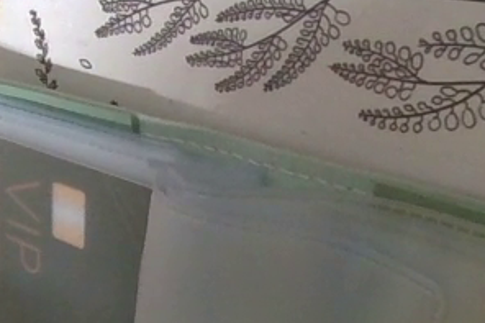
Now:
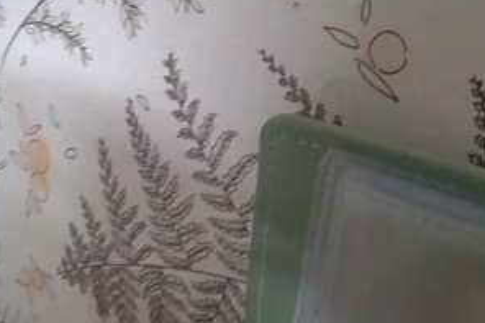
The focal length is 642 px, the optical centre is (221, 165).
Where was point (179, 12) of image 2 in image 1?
out of view
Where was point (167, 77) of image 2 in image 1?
out of view
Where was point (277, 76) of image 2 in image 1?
out of view
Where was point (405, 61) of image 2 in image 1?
out of view
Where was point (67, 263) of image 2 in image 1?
out of view
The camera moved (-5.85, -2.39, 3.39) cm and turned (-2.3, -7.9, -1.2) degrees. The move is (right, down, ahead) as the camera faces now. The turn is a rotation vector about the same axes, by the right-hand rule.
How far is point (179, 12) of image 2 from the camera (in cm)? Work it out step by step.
In image 1: out of view, so can't triangulate
Depth by eye ≈ 14.2 cm
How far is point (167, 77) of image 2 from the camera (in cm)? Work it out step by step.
In image 1: out of view, so can't triangulate
Depth by eye ≈ 14.9 cm
